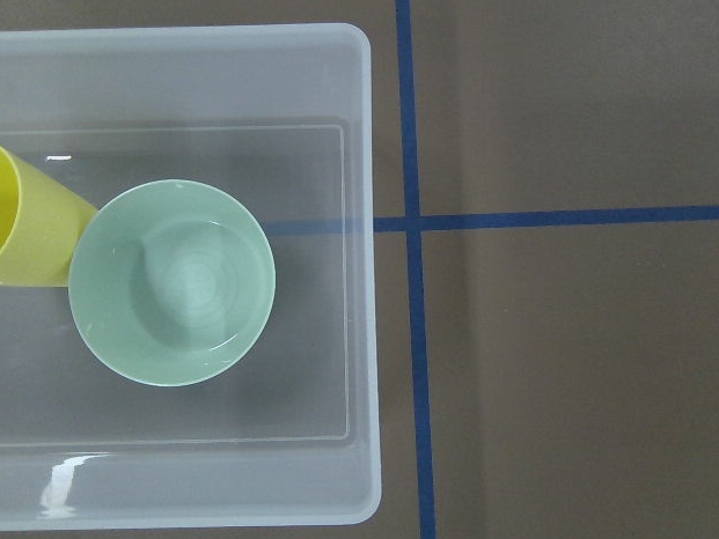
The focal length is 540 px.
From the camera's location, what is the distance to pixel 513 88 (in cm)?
37.0

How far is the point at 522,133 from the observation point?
1.203 feet

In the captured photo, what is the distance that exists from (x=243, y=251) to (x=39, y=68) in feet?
0.507

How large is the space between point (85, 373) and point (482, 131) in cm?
30.9

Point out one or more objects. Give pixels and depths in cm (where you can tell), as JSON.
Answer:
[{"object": "yellow cup", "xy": [23, 226], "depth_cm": 26.4}, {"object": "green bowl", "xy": [171, 283], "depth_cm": 35.7}, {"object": "clear box", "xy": [368, 279]}]

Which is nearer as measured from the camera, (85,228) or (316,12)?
(85,228)

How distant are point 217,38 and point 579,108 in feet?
0.794

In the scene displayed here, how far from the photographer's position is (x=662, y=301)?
1.169ft

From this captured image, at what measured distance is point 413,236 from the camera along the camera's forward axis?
0.361 metres

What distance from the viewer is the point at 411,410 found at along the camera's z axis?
35.0 centimetres

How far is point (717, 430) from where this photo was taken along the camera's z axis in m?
0.349

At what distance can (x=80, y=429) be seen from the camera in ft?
1.144

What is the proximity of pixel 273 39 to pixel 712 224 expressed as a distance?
0.307 m

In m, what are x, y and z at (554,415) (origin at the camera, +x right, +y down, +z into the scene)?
(0.126, 0.095, 0.350)

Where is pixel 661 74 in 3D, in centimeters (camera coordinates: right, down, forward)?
(20.8, -13.5, 37.0)

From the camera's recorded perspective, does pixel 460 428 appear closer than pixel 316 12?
Yes

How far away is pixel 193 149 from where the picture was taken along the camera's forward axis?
14.43 inches
